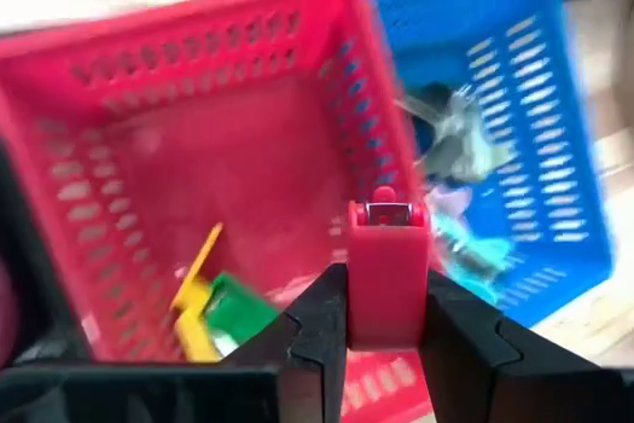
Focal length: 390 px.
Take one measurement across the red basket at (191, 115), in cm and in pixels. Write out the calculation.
Real size ≈ 11.1 cm
Edges: (35, 216), (392, 104)
Apparent size = √((392 - 35)² + (216 - 104)²) = 374 px
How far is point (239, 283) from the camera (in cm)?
16.2
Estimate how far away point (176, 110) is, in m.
0.163
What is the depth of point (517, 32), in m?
0.195
